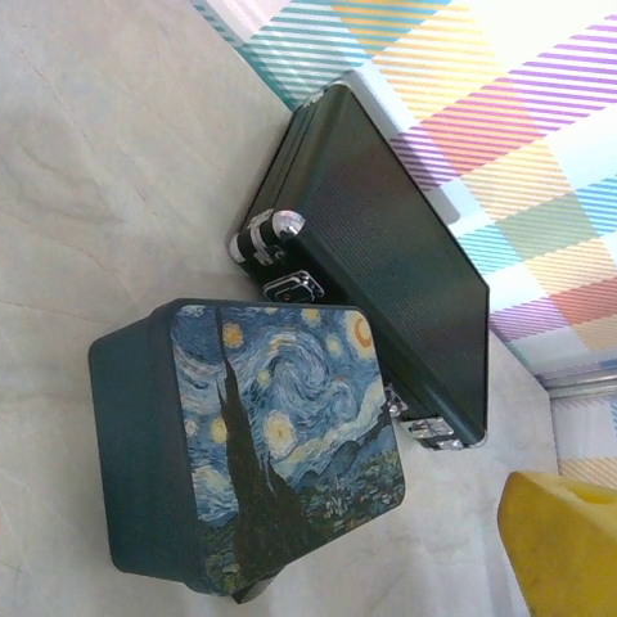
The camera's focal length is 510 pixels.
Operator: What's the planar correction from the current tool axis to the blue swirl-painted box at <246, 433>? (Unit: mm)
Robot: To center the blue swirl-painted box at <246, 433> on the tool axis, the gripper moves 2 mm right and 84 mm down.
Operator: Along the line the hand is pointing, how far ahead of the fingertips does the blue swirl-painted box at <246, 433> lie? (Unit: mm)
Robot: The remaining forward travel before the fingers are even with the blue swirl-painted box at <246, 433> is 120 mm.
